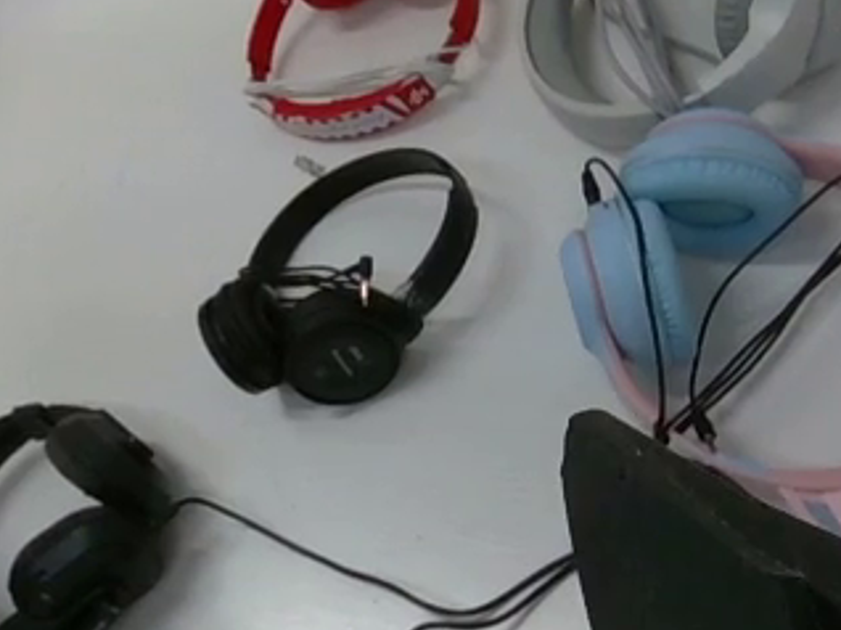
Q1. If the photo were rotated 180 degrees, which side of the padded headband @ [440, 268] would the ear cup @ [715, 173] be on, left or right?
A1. left

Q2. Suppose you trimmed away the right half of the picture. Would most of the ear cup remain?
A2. no

